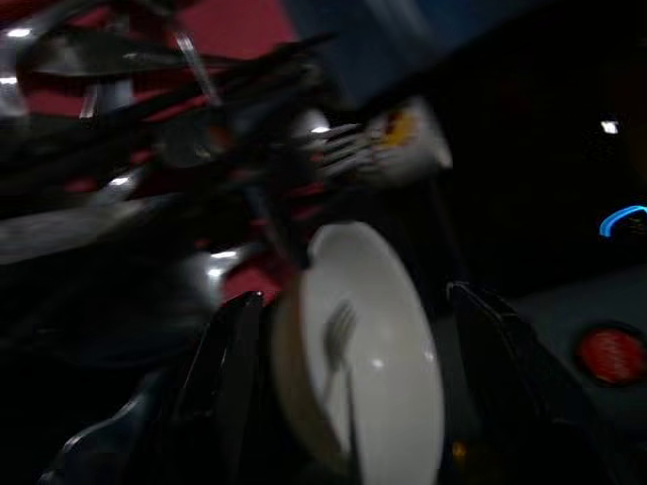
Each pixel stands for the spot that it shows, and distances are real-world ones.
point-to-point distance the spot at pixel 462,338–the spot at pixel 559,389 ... 34 mm.
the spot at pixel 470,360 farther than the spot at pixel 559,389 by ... 26 mm.
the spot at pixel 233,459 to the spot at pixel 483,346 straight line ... 56 mm.
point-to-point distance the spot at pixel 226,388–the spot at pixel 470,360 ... 56 mm.
